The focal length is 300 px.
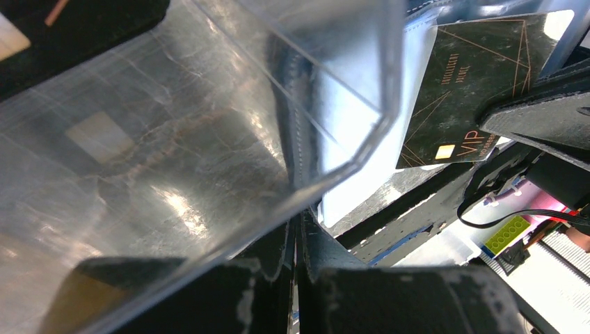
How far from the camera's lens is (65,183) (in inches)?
3.28

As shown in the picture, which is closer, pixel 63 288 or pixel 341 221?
pixel 63 288

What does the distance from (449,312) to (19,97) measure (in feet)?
0.29

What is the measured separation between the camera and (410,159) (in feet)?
0.53

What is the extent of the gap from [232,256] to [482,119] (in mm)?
141

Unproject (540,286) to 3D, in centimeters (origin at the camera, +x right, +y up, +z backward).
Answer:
(218.3, -107.2, -271.3)

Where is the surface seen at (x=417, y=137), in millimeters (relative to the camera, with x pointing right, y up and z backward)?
(58, 15, -150)

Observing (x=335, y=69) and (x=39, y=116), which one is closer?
(x=39, y=116)

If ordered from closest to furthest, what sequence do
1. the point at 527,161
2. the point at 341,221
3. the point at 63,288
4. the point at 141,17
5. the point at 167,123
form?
1. the point at 141,17
2. the point at 167,123
3. the point at 63,288
4. the point at 341,221
5. the point at 527,161

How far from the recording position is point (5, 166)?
7.3 cm

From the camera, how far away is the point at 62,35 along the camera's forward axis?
6.2 cm

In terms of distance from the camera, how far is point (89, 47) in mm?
66

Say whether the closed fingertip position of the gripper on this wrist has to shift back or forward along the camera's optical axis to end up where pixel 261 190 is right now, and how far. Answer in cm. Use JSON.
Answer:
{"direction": "back", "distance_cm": 1.8}

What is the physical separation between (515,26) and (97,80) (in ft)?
0.46

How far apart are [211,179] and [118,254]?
45mm

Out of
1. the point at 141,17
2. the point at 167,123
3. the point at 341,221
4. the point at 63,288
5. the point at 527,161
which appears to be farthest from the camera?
the point at 527,161

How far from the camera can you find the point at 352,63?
0.358 ft

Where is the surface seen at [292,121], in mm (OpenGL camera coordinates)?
(-3, 18, -114)

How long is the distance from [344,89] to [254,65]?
0.04m

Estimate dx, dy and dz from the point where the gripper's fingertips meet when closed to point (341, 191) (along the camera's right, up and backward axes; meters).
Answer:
(0.023, 0.007, -0.002)

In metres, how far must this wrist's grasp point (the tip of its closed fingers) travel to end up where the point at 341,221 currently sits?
0.06

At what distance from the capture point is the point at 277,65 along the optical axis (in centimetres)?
9.4

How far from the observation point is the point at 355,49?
10.6 centimetres

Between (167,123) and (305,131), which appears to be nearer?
(167,123)

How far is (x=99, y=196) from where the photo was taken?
0.09 meters

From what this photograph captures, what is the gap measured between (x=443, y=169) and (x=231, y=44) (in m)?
0.22

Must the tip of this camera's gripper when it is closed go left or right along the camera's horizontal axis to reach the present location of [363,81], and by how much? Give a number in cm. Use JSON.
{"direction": "right", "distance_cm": 2.7}
